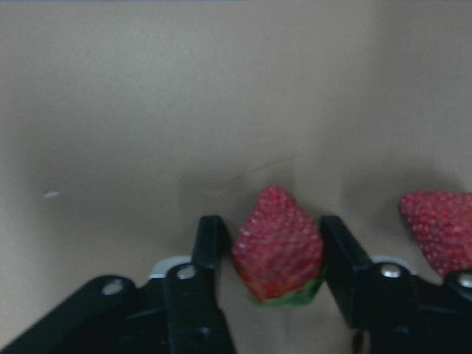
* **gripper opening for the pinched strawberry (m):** 0.029
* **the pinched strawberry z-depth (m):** 0.125
